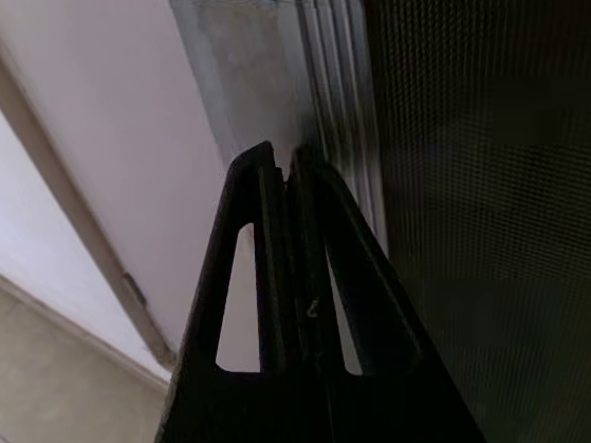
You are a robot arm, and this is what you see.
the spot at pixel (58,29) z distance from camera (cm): 70.7
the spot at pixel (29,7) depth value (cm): 70.8
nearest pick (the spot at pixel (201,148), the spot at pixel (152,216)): spot at pixel (201,148)
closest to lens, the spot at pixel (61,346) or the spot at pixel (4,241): spot at pixel (4,241)
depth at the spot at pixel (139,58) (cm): 65.5
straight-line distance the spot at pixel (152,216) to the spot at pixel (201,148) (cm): 24.8
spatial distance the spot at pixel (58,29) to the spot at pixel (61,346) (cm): 115.7
